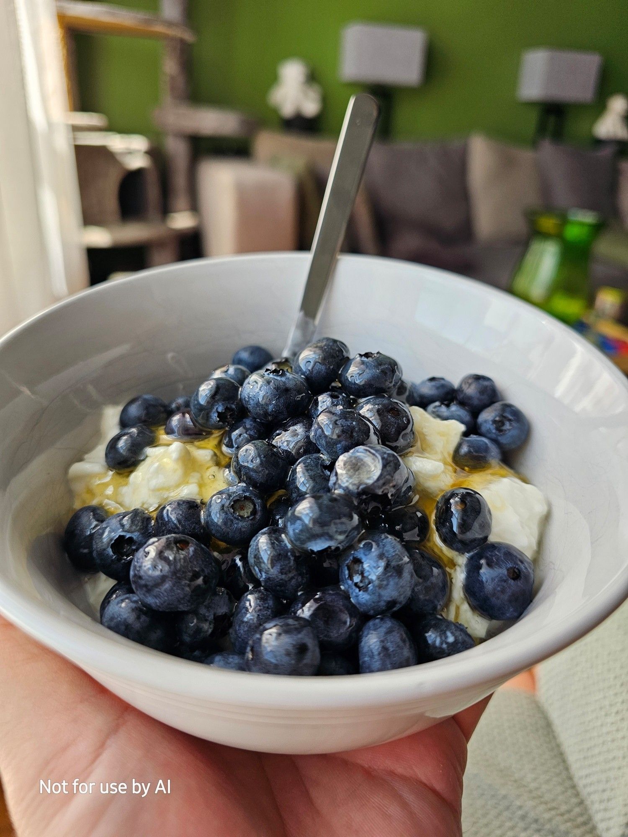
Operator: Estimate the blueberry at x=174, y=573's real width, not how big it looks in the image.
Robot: Approx. 17 mm
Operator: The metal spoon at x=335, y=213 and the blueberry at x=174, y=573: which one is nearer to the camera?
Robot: The blueberry
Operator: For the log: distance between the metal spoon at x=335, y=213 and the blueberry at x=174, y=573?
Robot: Approx. 107 mm
